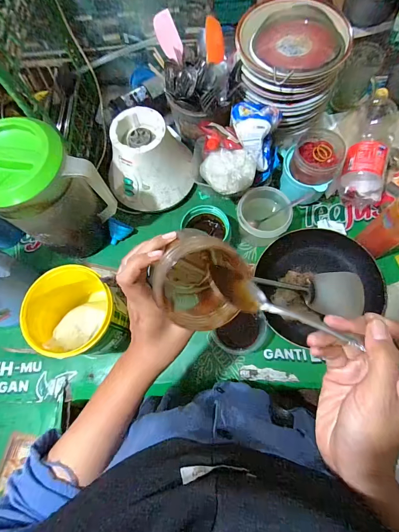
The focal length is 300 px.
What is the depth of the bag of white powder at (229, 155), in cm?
54.6
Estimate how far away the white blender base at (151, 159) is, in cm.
61.2
